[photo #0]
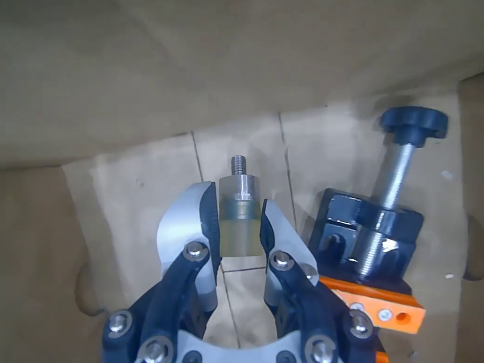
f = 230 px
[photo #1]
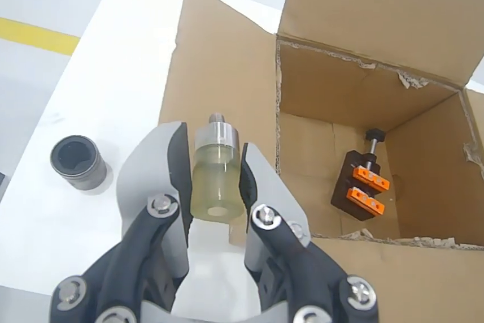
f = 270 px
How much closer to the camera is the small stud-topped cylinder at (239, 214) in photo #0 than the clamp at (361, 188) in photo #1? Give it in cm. 31.0 centimetres.
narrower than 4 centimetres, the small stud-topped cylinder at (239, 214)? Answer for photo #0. Yes.
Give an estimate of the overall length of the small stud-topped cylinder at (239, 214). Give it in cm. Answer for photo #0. 5.6 centimetres.
